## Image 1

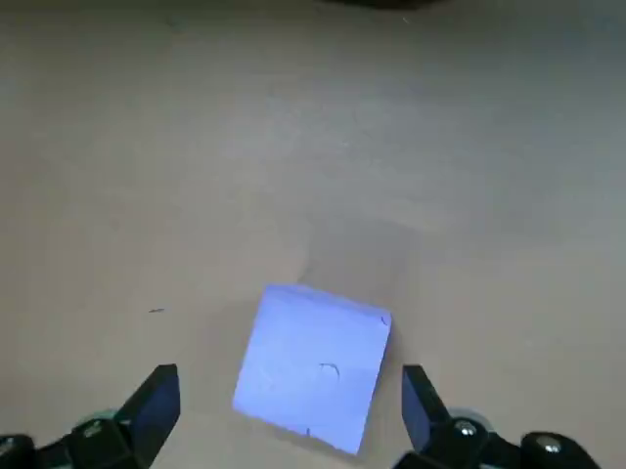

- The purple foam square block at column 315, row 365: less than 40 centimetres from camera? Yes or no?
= yes
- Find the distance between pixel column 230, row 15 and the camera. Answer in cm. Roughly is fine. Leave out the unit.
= 27
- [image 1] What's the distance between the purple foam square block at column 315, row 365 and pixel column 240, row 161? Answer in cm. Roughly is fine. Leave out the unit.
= 15
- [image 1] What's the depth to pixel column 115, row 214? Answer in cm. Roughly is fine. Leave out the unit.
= 27
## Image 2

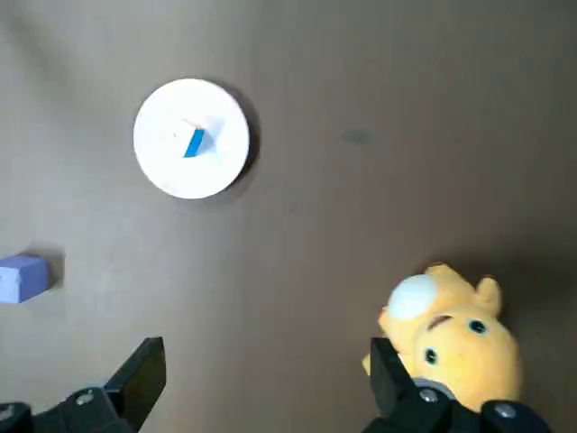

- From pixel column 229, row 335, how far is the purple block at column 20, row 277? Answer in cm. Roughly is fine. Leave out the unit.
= 35
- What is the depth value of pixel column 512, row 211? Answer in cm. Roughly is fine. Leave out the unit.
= 55
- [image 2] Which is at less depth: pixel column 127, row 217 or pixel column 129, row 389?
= pixel column 129, row 389
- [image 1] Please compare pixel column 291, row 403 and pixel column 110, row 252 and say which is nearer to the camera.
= pixel column 291, row 403
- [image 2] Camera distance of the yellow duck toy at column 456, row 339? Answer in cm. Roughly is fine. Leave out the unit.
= 38
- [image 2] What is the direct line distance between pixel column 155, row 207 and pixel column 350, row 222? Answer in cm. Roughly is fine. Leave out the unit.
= 33
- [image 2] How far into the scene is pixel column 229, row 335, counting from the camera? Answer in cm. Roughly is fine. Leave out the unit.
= 61
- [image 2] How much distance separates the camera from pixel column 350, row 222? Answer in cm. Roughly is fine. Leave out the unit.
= 57
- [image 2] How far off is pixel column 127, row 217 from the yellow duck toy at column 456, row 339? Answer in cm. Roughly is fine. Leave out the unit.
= 53
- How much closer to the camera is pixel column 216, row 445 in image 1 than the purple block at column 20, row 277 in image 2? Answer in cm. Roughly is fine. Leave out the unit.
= 33
